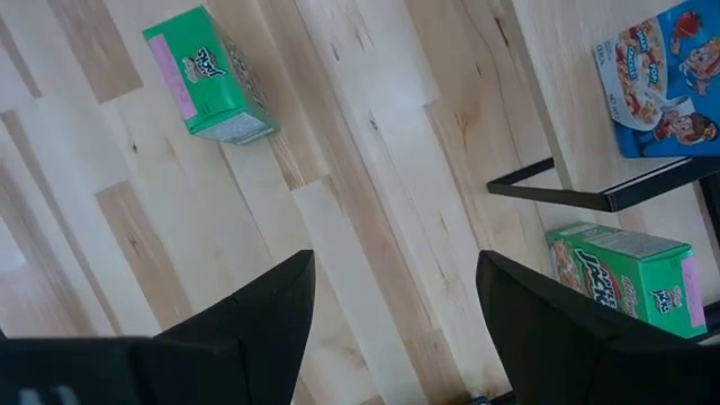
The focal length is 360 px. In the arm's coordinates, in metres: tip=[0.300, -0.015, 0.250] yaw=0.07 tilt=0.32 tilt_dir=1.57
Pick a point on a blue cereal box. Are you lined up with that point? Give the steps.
Blue cereal box: pixel (658, 61)
Spot straight below the gripper: (367, 213)
Offset right in the image: about 0.141 m
Offset up in the image: about 0.089 m
Image right, in the arm's axes = (cos(yaw), sin(yaw)) = (cos(0.07), sin(0.07)) = (0.998, 0.070)
Image up, in the arm's axes = (-sin(yaw), cos(yaw)) = (-0.070, 0.998)
Move = offset right * image right + offset up * image up = 0.141 * (0.998, 0.070) + 0.089 * (-0.070, 0.998) = (0.134, 0.099) m
New position = tip + move = (0.300, -0.015) + (0.134, 0.099) = (0.434, 0.084) m
Distance to move = sqrt(0.134^2 + 0.099^2) = 0.167 m
Lined up (within 0.02 m)? 0.167 >= 0.02, so no
